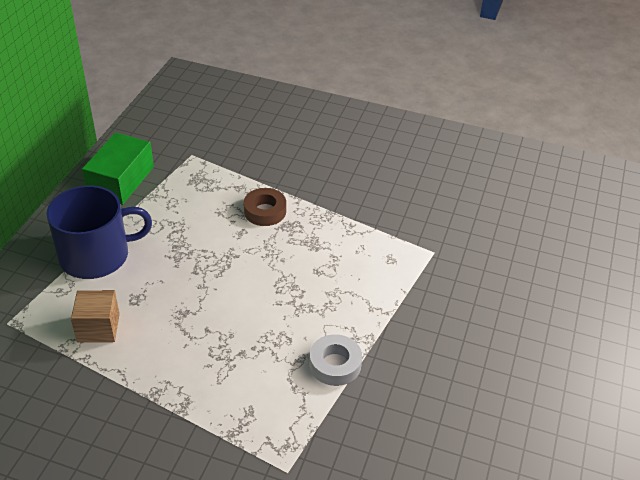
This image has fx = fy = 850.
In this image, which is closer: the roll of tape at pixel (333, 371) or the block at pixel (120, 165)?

the roll of tape

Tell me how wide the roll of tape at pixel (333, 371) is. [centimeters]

6.0 cm

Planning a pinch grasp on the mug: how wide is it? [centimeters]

12.0 cm

